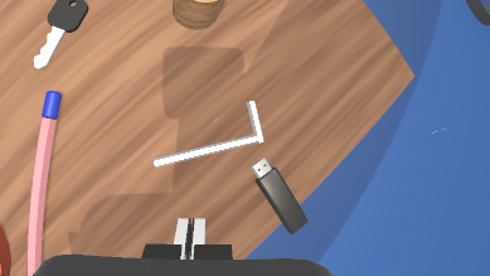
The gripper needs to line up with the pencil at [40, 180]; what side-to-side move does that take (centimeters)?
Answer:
6.9 cm to the left.
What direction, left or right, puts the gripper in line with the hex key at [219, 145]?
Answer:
Right.
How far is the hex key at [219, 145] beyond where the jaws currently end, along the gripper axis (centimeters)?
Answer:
Approximately 1.3 cm.
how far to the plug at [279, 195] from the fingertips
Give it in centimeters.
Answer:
Approximately 4.4 cm.
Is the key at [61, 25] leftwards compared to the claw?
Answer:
Yes.
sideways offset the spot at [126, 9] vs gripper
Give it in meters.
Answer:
0.033 m to the left.
